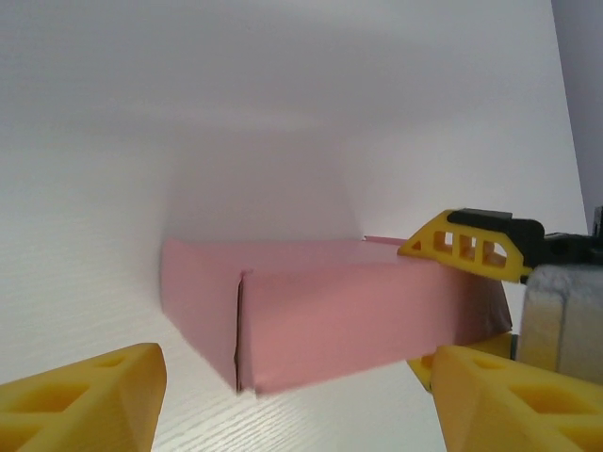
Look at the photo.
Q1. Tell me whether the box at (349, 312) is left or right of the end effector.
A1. right

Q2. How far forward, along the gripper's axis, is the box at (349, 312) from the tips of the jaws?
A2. 4.2 cm

